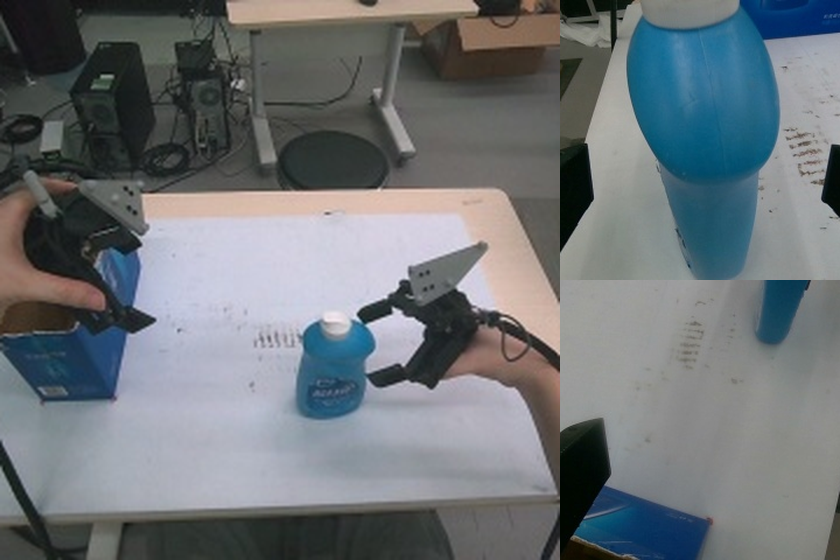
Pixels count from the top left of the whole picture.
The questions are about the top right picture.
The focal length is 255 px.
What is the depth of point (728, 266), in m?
0.153
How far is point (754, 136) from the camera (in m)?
0.076
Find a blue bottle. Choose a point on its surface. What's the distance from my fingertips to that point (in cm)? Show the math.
Where the fingertips would meet: at (703, 154), depth ≈ 11.2 cm
Blue bottle: at (703, 134), depth ≈ 7.4 cm
Forward = object depth − fingertip depth = 7.4 − 11.2 = -3.8 cm
Right of the fingertips ≈ -0.3 cm
Down from the fingertips ≈ -0.8 cm
Distance = √(forward² + right² + down²) = √((-3.8)² + (-0.3)² + (-0.8)²) = 3.9 cm
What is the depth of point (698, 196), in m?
0.092
